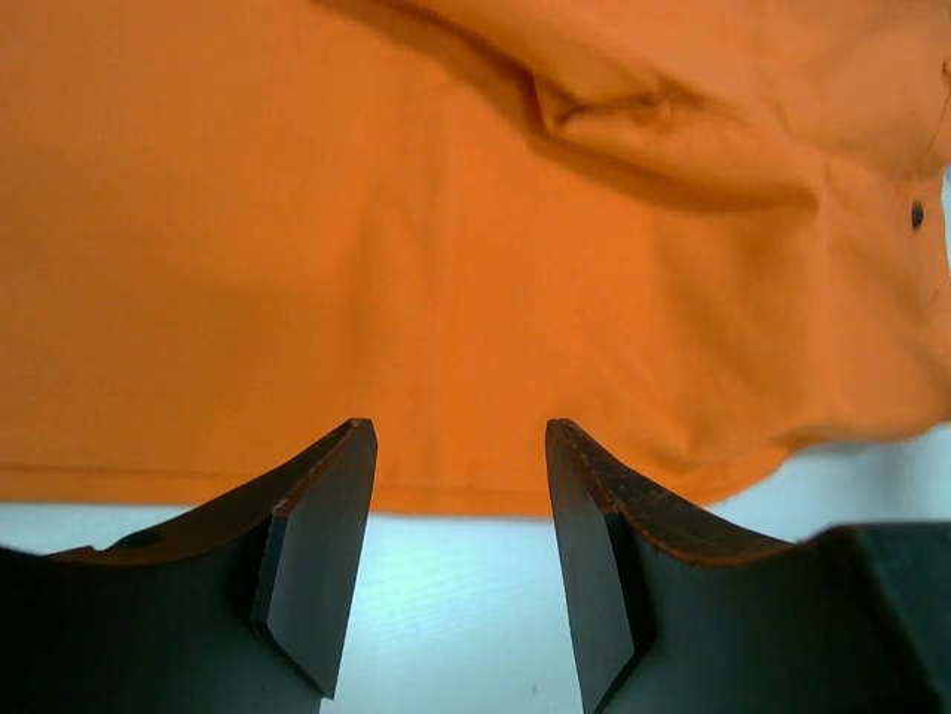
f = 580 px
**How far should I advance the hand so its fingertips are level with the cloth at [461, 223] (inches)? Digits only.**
5.1

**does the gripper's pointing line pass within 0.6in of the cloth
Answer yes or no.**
no

